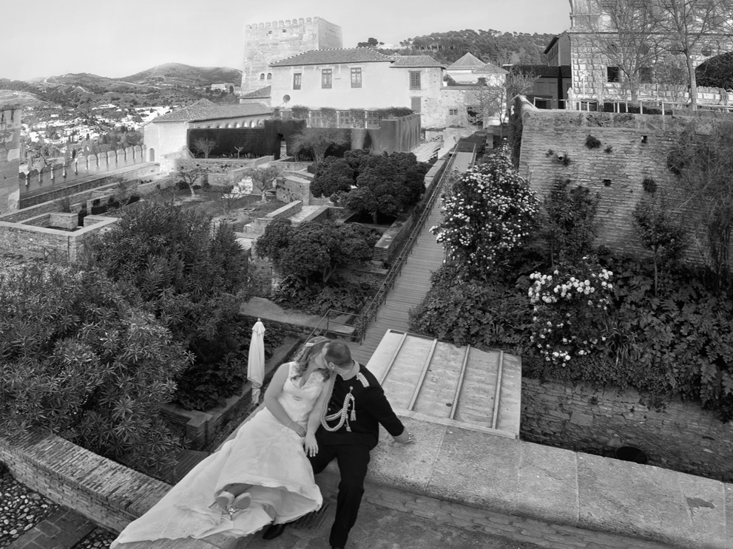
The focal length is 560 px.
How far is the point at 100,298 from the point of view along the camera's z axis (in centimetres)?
681

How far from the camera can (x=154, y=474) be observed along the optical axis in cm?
625

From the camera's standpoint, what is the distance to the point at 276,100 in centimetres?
3585

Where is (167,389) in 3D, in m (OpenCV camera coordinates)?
(-2.15, 1.25, 6.20)

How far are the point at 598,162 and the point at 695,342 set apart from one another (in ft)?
13.3

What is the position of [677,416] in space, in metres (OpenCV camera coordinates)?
(5.14, 2.35, 9.02)

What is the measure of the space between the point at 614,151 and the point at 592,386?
190 inches

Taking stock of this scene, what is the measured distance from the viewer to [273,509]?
10.4 ft

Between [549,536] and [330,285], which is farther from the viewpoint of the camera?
[330,285]

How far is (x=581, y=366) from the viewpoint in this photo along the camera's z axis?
9260 millimetres

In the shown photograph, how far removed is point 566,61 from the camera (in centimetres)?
2636

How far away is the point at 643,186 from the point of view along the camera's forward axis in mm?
10834

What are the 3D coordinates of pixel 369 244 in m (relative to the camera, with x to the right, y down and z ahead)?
(0.08, -0.71, 13.38)

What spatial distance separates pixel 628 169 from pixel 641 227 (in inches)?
47.9

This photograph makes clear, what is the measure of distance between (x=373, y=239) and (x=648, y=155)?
661 cm

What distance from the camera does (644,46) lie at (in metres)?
16.5

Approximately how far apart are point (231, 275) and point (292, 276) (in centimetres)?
260

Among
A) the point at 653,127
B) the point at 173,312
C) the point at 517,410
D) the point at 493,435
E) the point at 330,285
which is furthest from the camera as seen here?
the point at 330,285

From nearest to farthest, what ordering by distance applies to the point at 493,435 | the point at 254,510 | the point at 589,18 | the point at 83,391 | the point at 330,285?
the point at 254,510, the point at 493,435, the point at 83,391, the point at 330,285, the point at 589,18

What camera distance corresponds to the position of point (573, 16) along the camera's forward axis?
2029 centimetres

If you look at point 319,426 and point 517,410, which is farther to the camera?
point 517,410

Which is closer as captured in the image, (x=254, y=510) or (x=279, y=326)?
(x=254, y=510)

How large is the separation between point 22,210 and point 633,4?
20.5 metres
